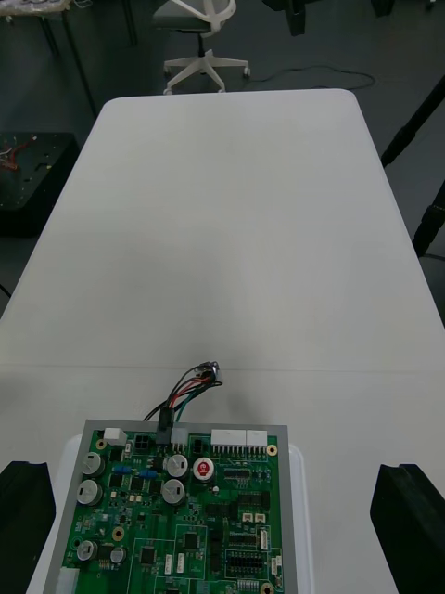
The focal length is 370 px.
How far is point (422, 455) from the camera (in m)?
0.452
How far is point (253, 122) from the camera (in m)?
0.957
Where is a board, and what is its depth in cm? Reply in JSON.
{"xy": [232, 529], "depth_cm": 29.1}
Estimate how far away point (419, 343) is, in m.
0.546
